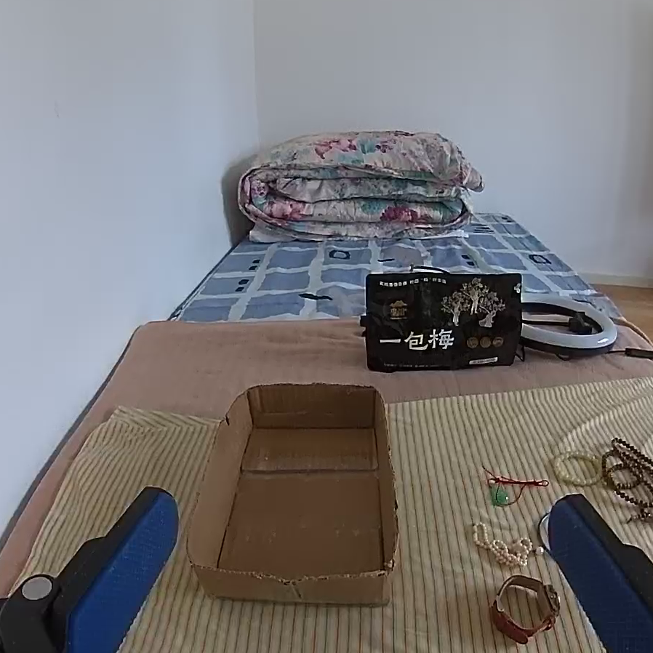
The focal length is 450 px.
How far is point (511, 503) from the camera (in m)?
0.44
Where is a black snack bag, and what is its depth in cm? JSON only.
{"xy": [423, 320], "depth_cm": 65.0}
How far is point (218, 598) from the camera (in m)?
0.35
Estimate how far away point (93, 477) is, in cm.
46.1
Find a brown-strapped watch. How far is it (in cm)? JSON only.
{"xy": [545, 593], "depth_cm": 33.4}
